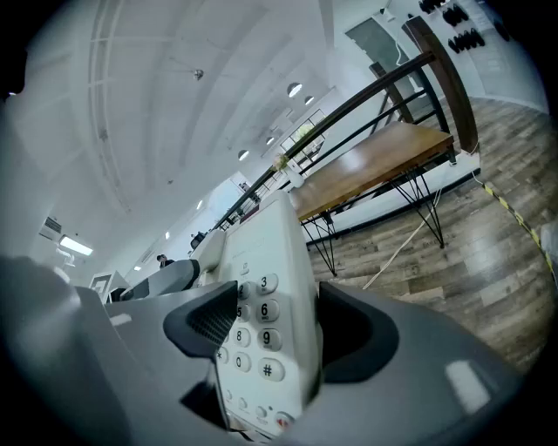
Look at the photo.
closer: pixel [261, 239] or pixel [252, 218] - Pixel [261, 239]
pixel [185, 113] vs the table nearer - The table
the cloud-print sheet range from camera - Cloud-print sheet not visible
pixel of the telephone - [261, 305]
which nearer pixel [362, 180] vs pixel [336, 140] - Pixel [362, 180]
